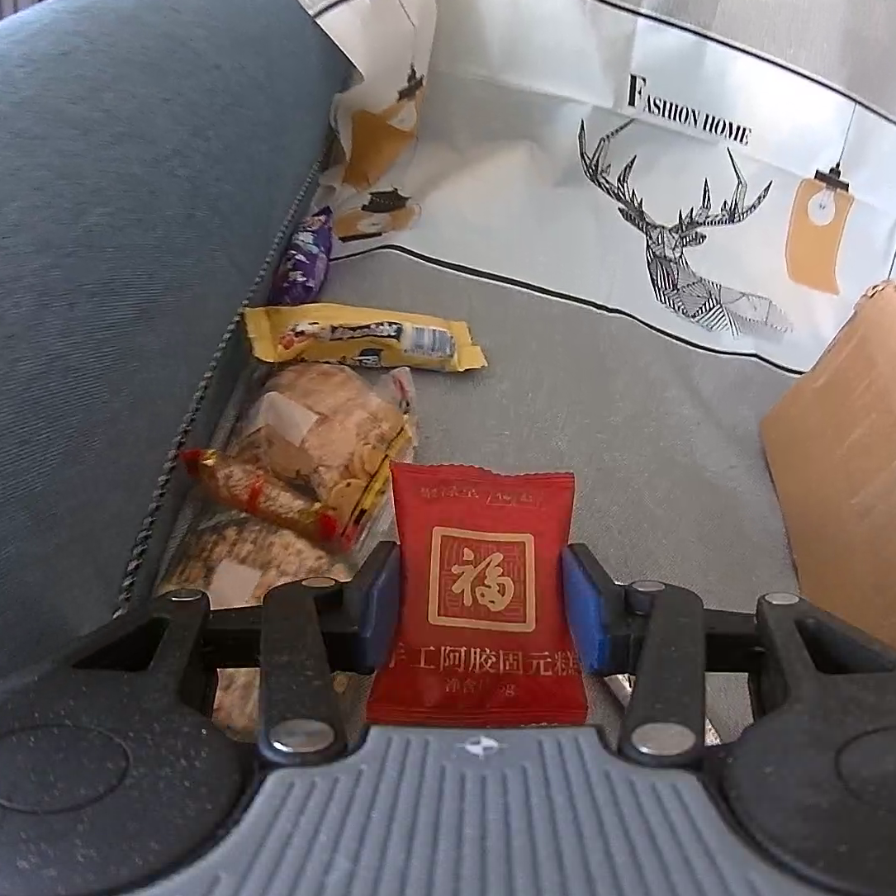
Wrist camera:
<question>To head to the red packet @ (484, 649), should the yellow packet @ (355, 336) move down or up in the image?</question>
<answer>down</answer>
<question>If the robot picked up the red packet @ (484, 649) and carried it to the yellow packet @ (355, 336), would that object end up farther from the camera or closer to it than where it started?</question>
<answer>farther</answer>
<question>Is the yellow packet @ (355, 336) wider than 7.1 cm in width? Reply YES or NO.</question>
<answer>NO</answer>
